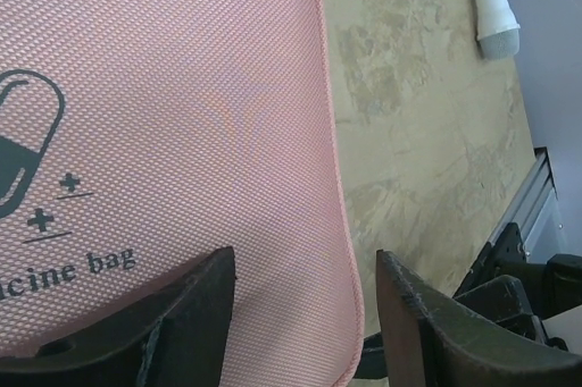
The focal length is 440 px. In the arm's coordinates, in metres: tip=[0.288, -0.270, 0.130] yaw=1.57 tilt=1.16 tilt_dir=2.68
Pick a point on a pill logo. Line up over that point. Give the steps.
Pill logo: pixel (3, 143)
Going straight down, the gripper lands at: (276, 258)
Offset right in the picture ≈ -0.083 m
Offset up in the picture ≈ 0.028 m
Picture right, in the arm's axes = (cos(yaw), sin(yaw)) = (cos(1.57), sin(1.57)) = (0.001, 1.000)
Picture up, in the arm's axes = (-sin(yaw), cos(yaw)) = (-1.000, 0.001)
Move = offset right · picture right + offset up · picture up = -0.083 · (0.001, 1.000) + 0.028 · (-1.000, 0.001) = (-0.028, -0.083) m
Goal = tip + move = (0.288, -0.270) + (-0.028, -0.083) = (0.260, -0.353) m
Distance to move = √((-0.028)² + (-0.083)²) = 0.088 m
Lined up before moving (within 0.02 m)? 0.088 ≥ 0.02, so no
